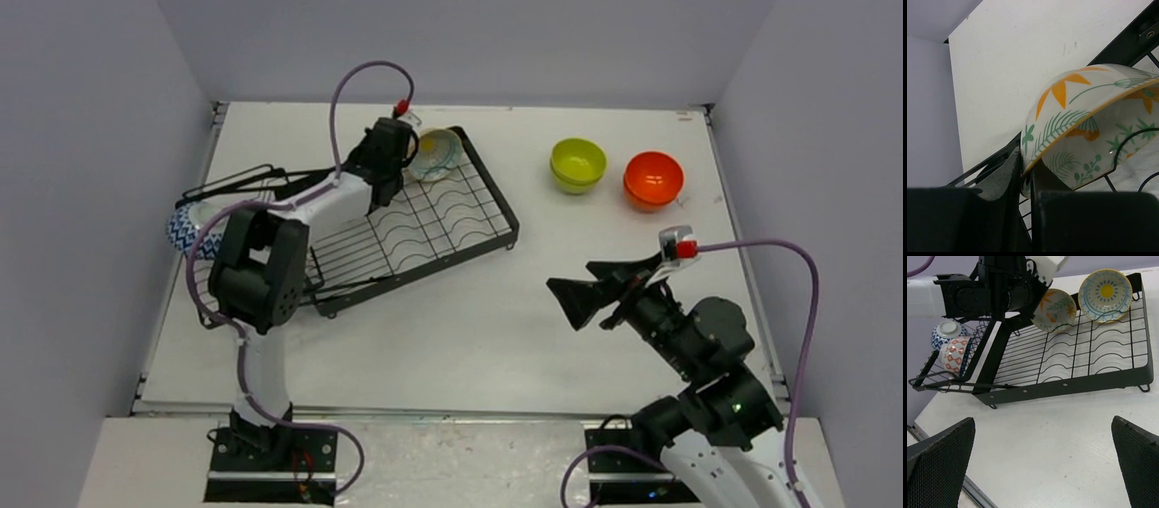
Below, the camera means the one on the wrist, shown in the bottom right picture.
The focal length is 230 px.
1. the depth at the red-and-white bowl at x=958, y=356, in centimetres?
That's 52.2 centimetres.
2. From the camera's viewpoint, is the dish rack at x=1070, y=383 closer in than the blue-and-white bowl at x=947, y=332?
yes
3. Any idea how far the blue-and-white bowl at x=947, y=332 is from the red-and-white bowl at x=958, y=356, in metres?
I'd say 0.171 metres.
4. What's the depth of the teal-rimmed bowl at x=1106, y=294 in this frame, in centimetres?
Close to 53.6 centimetres.
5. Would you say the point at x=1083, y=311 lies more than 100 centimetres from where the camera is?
no
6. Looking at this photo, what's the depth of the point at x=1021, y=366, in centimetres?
Roughly 61.1 centimetres.
